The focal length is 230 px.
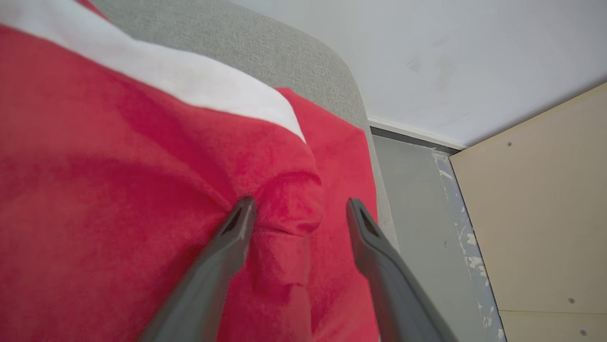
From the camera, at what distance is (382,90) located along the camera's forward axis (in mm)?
597

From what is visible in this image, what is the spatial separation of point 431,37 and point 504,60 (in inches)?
8.37

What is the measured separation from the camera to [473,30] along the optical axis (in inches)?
17.16

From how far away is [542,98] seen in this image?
2.171 feet

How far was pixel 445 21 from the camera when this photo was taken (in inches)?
16.34

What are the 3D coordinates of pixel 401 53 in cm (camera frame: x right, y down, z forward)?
(20.7, -24.6, 48.3)

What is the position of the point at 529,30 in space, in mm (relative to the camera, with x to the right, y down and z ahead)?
(449, -280, 437)

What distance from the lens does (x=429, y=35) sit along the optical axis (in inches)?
17.41

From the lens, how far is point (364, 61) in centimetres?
49.4

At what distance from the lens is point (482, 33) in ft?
1.45

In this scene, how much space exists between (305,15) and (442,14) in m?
0.24

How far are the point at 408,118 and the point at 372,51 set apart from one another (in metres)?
0.33

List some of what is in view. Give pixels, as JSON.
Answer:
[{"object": "beige panel", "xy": [546, 213]}, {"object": "grey floor", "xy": [417, 213]}, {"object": "garment", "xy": [118, 190]}]

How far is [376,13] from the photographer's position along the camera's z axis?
1.298 ft
